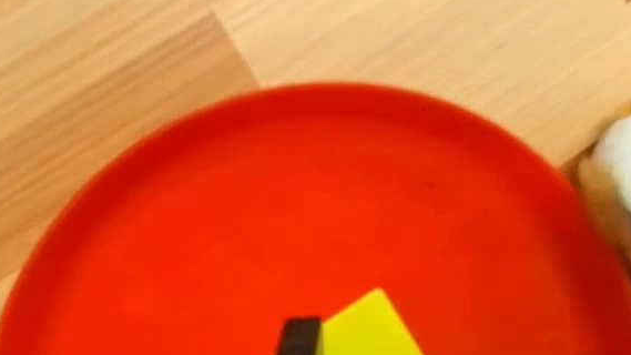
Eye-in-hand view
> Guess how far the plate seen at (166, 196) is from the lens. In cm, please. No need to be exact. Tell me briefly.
23 centimetres from the camera.
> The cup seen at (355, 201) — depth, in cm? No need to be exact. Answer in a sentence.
The camera can't see the cup from here.
